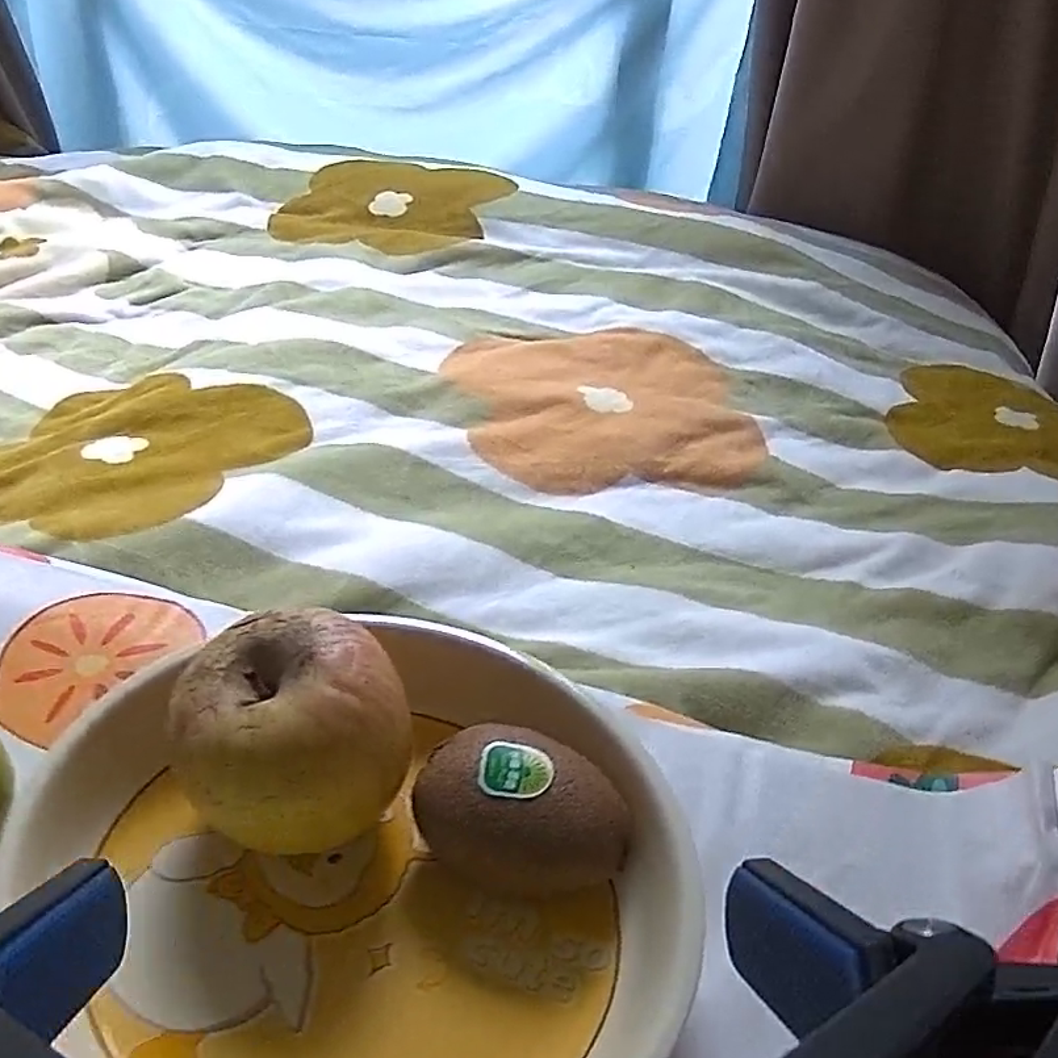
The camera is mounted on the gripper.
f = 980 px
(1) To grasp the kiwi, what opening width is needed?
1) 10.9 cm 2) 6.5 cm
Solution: 2
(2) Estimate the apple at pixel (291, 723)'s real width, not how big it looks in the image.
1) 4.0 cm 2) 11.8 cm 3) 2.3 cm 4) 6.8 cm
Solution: 4
